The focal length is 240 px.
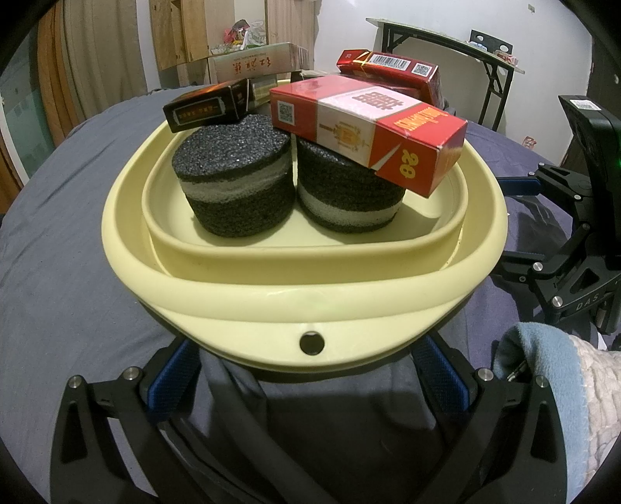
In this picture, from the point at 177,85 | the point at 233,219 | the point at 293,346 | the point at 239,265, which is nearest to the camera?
the point at 293,346

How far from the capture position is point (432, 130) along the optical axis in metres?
0.079

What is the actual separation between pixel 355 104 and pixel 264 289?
8.8 centimetres

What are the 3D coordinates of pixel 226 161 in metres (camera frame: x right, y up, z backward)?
(-0.040, 0.047, -0.101)

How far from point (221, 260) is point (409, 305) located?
0.236 feet

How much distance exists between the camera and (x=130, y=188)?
0.121 meters

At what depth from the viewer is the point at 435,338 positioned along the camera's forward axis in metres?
0.094

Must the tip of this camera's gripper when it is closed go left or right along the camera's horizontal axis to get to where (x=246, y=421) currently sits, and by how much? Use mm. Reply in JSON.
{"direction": "left", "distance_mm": 24}

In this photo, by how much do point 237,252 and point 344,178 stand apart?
6.1 centimetres

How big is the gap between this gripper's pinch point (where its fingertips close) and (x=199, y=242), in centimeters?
8.2

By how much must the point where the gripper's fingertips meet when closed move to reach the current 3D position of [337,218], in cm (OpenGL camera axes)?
(1.5, 5.9, -0.1)

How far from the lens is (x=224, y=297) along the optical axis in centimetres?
7.3

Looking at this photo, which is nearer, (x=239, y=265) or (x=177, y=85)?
(x=239, y=265)

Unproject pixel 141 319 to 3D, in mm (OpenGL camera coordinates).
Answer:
(-97, -34, -107)

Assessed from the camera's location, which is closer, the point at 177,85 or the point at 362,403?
the point at 362,403

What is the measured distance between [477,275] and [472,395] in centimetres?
4.9

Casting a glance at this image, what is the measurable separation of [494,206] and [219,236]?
165mm

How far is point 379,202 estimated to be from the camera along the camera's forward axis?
0.117 m

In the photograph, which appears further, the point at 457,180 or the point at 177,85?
the point at 177,85

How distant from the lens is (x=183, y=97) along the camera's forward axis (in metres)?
0.115

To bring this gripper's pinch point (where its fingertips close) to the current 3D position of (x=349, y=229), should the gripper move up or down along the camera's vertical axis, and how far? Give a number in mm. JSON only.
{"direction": "up", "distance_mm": 53}

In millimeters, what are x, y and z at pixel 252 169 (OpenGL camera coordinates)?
(-27, 43, -103)

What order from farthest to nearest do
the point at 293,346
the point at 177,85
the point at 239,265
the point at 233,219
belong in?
the point at 177,85 > the point at 233,219 > the point at 239,265 > the point at 293,346

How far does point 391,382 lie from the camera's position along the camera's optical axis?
96 millimetres

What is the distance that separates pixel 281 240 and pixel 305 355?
0.082 metres

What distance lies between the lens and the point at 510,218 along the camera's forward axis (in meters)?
0.171

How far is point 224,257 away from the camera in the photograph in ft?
0.287
